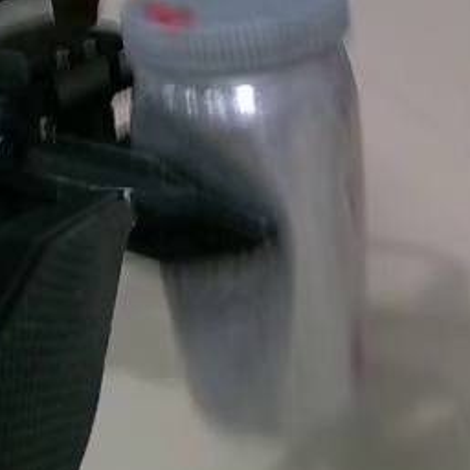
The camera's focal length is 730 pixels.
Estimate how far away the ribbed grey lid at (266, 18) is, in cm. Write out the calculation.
Real size ≈ 5.2 cm
Edges: (123, 34), (348, 10)
Size in the image = √((348 - 123)² + (34 - 10)²) = 226 px
Depth = focal length · real size / size in the image = 730 · 5.2 / 226 = 16.8 cm
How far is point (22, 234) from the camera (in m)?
0.079
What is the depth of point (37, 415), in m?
0.071
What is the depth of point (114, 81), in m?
0.220
